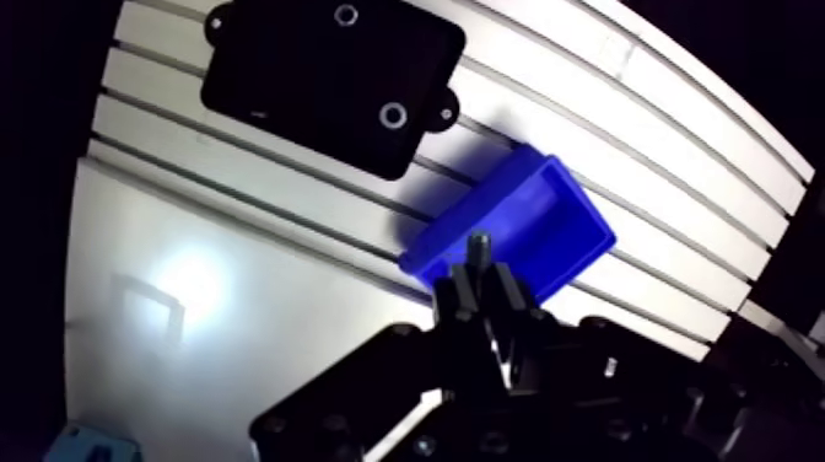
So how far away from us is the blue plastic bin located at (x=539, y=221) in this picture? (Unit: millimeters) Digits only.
449
